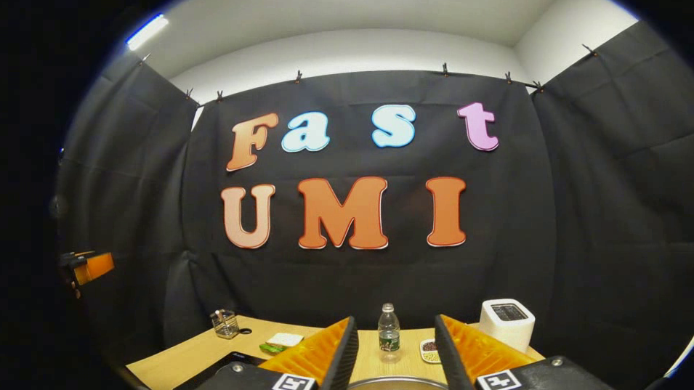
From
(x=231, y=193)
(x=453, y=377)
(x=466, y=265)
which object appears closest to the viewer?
(x=453, y=377)

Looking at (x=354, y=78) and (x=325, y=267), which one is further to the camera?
(x=354, y=78)

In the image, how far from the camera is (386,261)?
888 millimetres

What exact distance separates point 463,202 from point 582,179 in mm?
622

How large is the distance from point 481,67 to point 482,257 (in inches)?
52.38

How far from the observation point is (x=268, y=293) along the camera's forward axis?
942mm

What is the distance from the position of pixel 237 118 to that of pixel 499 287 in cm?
167.3

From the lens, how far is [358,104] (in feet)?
3.47

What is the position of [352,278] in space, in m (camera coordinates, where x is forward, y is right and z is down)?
(0.893, 0.014, 0.383)

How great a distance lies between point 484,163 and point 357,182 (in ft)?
1.90

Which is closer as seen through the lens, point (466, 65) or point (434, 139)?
point (434, 139)

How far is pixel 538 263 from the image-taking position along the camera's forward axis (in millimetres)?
755

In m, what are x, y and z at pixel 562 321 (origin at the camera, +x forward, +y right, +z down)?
(0.555, 0.970, 0.657)

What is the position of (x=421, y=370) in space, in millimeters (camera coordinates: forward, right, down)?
(447, 177, 557)

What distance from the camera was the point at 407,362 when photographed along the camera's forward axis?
0.50m

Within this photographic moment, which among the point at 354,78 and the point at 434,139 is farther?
the point at 354,78

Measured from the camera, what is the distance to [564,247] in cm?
69.3

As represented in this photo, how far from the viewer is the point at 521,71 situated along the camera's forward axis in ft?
3.72

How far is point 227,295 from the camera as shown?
3.360ft

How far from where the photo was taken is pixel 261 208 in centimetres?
101.8

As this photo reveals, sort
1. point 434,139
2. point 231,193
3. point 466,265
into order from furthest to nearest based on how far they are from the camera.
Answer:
1. point 231,193
2. point 434,139
3. point 466,265

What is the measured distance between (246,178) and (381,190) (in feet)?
2.16

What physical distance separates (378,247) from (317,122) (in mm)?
708
